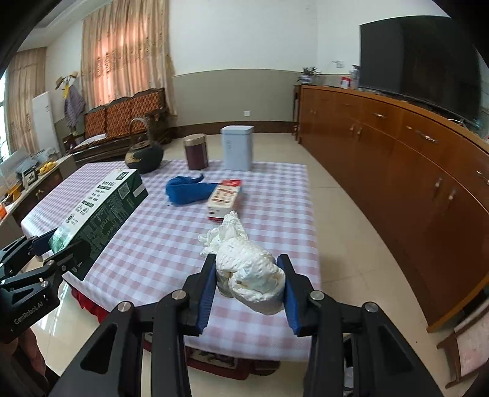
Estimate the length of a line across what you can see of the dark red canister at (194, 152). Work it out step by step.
Real span ≈ 6.5 cm
Endpoints: (185, 153), (207, 151)
Apparent span = √((207 - 185)² + (153 - 151)²) = 22 px
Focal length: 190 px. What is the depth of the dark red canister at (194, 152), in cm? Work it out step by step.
Distance = focal length · real span / apparent span = 190 · 6.5 / 22 = 56.1 cm
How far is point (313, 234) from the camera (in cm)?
32.3
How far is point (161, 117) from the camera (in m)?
2.099
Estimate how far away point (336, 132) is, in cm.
128.7
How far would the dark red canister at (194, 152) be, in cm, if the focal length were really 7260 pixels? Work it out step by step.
Distance = focal length · real span / apparent span = 7260 · 6.5 / 22 = 2145.0 cm
